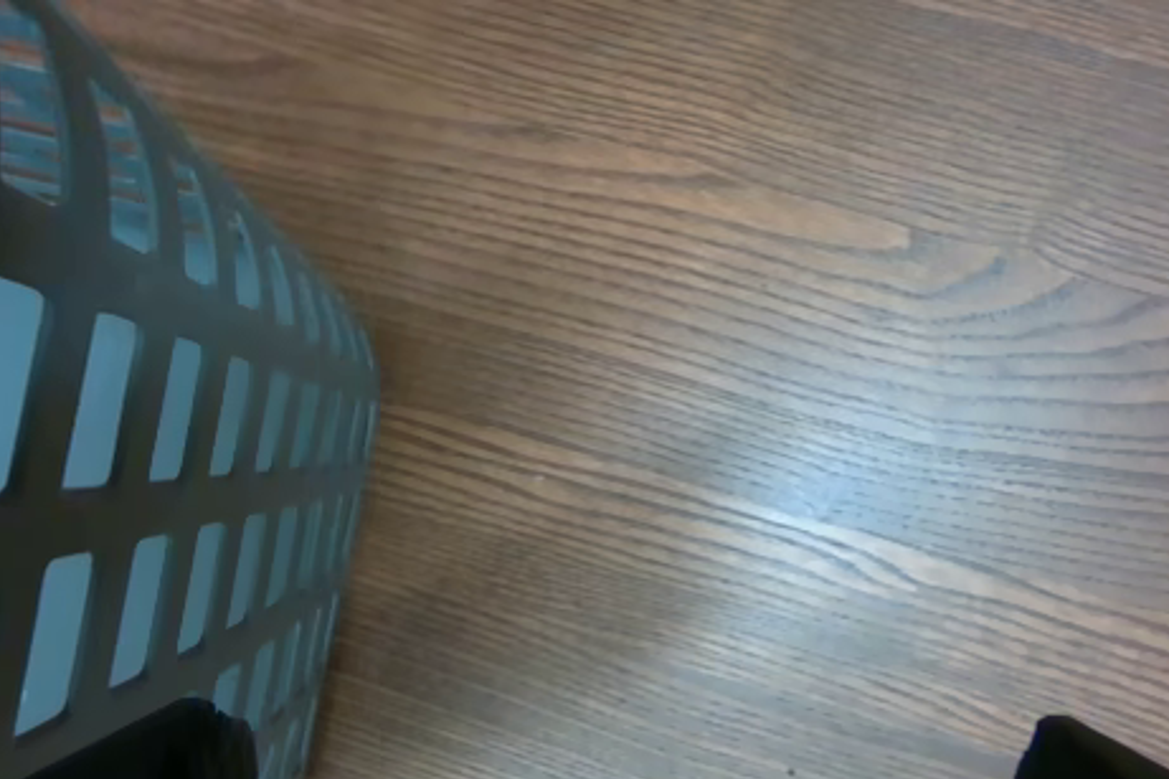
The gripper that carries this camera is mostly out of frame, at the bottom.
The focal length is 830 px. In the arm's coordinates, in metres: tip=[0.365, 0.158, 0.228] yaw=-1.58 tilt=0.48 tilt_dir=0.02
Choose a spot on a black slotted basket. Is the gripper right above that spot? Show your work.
Black slotted basket: at (97, 366)
Where the gripper would land: (635, 559)
Gap right in the image ~ -0.077 m
Gap up in the image ~ 0.047 m
Image right, in the arm's axes = (cos(yaw), sin(yaw)) = (cos(-1.58), sin(-1.58)) = (-0.009, -1.000)
Image up, in the arm's axes = (-sin(yaw), cos(yaw)) = (1.000, -0.009)
Move = gap right * image right + gap up * image up = -0.077 * (-0.009, -1.000) + 0.047 * (1.000, -0.009) = (0.048, 0.077) m
Target = tip + move = (0.365, 0.158) + (0.048, 0.077) = (0.413, 0.235) m
Length of the move = sqrt(0.048**2 + 0.077**2) = 0.091 m
Lined up (within 0.02 m)? 0.091 >= 0.02, so no
